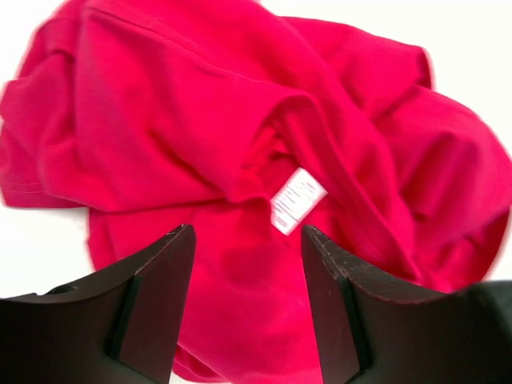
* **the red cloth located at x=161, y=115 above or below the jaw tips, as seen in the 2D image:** above
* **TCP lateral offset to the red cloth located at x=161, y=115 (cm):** 4.8 to the left
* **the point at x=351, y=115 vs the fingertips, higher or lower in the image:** higher
